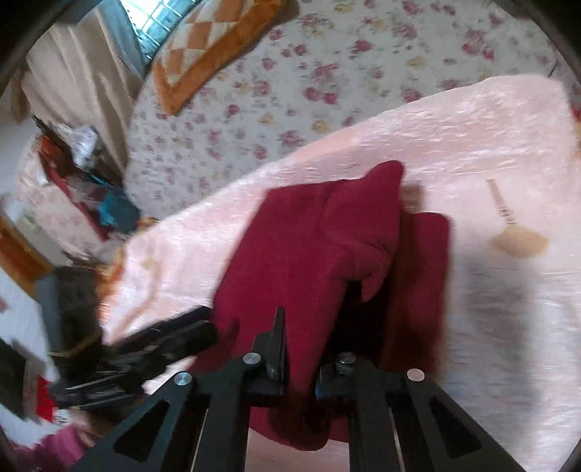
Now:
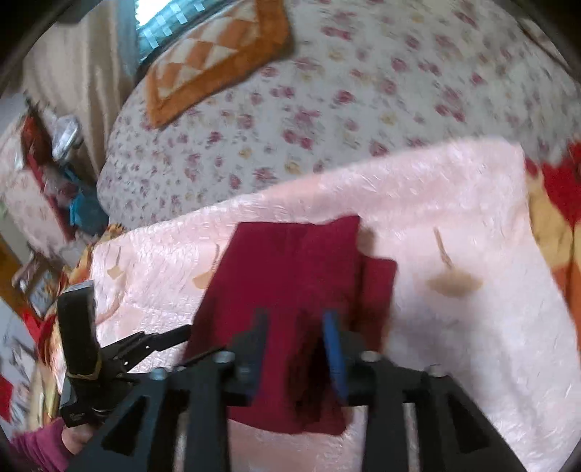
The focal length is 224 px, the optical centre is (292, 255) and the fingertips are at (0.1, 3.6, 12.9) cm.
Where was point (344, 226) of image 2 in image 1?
[383, 175]
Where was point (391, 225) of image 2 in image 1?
[439, 177]
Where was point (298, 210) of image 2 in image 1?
[331, 169]
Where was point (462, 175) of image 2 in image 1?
[509, 114]
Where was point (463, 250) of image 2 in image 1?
[523, 203]
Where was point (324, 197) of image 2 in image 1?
[359, 150]
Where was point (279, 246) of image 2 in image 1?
[313, 209]
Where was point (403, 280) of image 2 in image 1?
[460, 240]
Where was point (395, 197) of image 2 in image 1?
[439, 143]
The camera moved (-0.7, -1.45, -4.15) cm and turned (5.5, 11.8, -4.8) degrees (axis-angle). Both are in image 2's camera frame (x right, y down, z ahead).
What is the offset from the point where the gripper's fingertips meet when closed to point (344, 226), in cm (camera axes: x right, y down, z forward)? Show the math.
Match in image 1: (383, 175)
Lens distortion: too large to triangulate
Estimated depth ≈ 25.3 cm
Right of the camera ≈ 6.0 cm
Down from the camera ≈ -3.5 cm
Offset = (right, down, depth) - fingertips = (6.0, -3.5, 25.3) - (0.1, 3.6, 12.9) = (5.9, -7.1, 12.4) cm
Would closing now pinch that exact spot? no
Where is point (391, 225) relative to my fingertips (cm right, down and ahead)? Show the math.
Match in image 1: (439, 177)
Lens distortion: too large to triangulate
Estimated depth ≈ 28.2 cm
Right of the camera ≈ 13.5 cm
Down from the camera ≈ -4.1 cm
Offset = (right, down, depth) - fingertips = (13.5, -4.1, 28.2) - (0.1, 3.6, 12.9) = (13.4, -7.7, 15.3) cm
Would closing now pinch that exact spot? no
